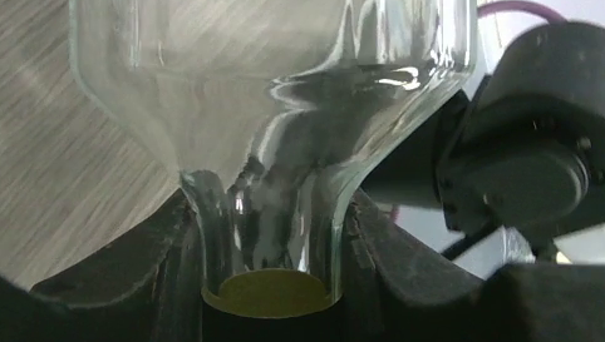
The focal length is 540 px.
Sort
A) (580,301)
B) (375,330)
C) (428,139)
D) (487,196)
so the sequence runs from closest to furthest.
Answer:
(580,301) → (375,330) → (487,196) → (428,139)

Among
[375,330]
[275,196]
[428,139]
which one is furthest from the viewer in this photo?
[428,139]

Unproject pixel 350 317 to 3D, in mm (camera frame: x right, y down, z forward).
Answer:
(8, 25, 96)

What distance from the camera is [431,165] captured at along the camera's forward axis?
9.48 inches

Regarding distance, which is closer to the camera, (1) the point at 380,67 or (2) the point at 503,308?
(2) the point at 503,308

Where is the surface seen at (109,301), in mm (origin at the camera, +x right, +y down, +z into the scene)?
(-22, 15, 62)

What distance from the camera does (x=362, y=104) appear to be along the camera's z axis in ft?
0.30

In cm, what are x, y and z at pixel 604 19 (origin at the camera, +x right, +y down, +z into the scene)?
(28.5, -14.4, 51.0)

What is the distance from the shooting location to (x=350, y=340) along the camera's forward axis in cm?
9.6

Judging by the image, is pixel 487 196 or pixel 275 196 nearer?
pixel 275 196

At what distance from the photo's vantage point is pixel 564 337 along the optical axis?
3.4 cm

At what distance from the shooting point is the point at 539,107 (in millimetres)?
197

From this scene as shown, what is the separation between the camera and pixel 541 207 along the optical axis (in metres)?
0.21

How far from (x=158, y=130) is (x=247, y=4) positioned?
1.04 inches

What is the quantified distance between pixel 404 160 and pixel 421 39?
6.25 inches

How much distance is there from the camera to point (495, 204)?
22.0 cm

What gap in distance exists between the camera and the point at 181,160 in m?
0.09

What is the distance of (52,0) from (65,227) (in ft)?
0.23

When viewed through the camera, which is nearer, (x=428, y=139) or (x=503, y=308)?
(x=503, y=308)

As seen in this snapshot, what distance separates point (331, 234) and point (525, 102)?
0.13 meters

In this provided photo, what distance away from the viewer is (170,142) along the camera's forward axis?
0.304 ft

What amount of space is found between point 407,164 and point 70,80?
147 mm
